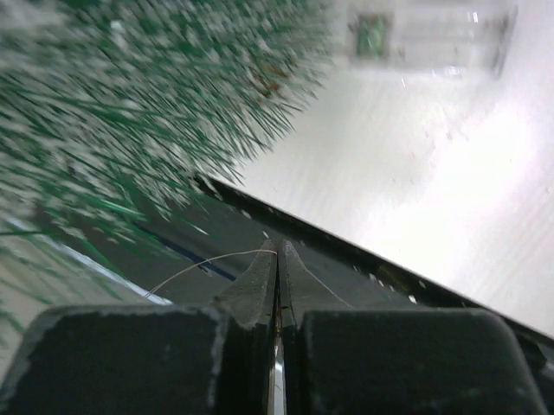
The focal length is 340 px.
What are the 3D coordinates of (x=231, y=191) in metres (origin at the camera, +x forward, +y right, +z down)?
(0.256, -0.037, -0.014)

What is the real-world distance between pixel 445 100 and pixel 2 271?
17.95 inches

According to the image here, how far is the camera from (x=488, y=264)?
22.2 centimetres

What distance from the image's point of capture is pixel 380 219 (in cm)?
23.2

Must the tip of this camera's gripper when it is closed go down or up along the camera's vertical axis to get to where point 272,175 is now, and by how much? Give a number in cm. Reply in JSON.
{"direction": "up", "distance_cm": 4.1}

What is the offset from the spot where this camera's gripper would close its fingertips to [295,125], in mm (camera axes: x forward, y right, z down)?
(76, 11, -73)

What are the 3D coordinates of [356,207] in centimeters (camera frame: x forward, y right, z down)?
(23.4, 5.2, -0.2)

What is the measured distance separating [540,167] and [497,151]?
0.082ft

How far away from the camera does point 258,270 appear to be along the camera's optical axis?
0.107 metres

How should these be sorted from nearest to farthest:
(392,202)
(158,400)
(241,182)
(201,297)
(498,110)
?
1. (158,400)
2. (498,110)
3. (392,202)
4. (241,182)
5. (201,297)

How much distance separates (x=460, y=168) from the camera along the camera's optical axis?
0.206m

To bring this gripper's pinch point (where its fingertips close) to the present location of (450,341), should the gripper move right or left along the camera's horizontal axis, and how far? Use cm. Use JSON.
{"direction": "right", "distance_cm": 1.8}

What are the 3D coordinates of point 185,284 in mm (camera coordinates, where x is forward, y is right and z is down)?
(297, -84, 65)

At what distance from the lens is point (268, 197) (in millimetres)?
250

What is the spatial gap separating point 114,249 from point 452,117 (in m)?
0.289

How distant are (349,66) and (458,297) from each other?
174mm

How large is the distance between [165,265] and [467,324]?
0.953 ft

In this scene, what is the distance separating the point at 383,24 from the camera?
19.0 centimetres

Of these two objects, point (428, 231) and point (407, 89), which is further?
point (428, 231)

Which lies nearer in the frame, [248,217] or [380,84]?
[380,84]

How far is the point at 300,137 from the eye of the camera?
227 mm

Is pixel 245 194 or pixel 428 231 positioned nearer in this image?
pixel 428 231

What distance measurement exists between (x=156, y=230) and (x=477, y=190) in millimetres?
242

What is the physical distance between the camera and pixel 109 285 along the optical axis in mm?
327

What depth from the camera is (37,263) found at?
345 mm

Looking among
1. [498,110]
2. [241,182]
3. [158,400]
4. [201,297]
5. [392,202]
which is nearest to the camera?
[158,400]

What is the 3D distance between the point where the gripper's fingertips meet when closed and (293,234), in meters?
0.105
